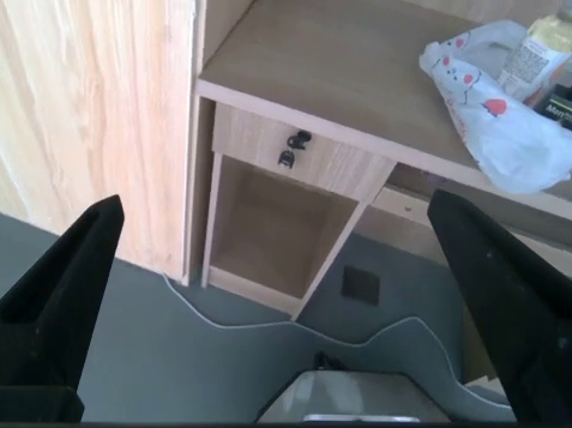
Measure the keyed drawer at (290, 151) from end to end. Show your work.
Actual size ≈ 26.3 cm
Edges: (215, 126), (372, 179)
Size in pixels = √((372 − 215)² + (179 − 126)²) = 166 px
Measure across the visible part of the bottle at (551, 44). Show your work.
Actual size ≈ 6.4 cm
Edges: (532, 25), (566, 59)
Size in pixels = √((566 − 532)² + (59 − 25)²) = 48 px
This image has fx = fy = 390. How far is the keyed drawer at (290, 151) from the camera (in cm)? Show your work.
Depth = focal length × actual size / size in pixels = 390 × 26.3 / 166 = 61.8 cm
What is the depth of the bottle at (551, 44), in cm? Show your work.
Depth = focal length × actual size / size in pixels = 390 × 6.4 / 48 = 52.0 cm
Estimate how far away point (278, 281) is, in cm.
100.3
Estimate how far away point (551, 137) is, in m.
0.479
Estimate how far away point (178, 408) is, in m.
0.929
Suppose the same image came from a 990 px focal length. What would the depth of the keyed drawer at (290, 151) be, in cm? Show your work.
Depth = focal length × actual size / size in pixels = 990 × 26.3 / 166 = 156.8 cm
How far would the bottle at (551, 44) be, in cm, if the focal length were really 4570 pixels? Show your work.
Depth = focal length × actual size / size in pixels = 4570 × 6.4 / 48 = 609.3 cm
